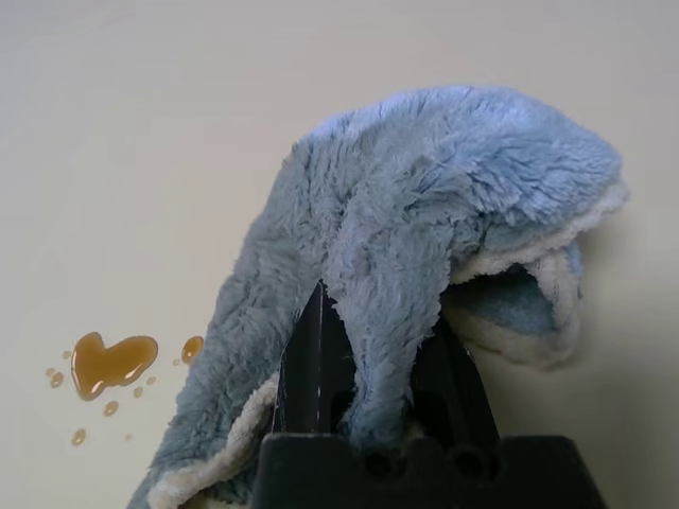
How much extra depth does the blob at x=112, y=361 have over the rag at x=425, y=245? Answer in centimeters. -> Subtracting the depth of the rag at x=425, y=245 from that of the blob at x=112, y=361 gives 6.5 cm.
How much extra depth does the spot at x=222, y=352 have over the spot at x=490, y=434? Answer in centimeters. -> Subtracting the depth of the spot at x=490, y=434 from that of the spot at x=222, y=352 gives 3.4 cm.
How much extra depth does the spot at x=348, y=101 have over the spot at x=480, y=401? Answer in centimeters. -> Subtracting the depth of the spot at x=480, y=401 from that of the spot at x=348, y=101 gives 12.4 cm.
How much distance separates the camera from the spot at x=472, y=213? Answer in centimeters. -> The spot at x=472, y=213 appears at a camera distance of 9.3 cm.
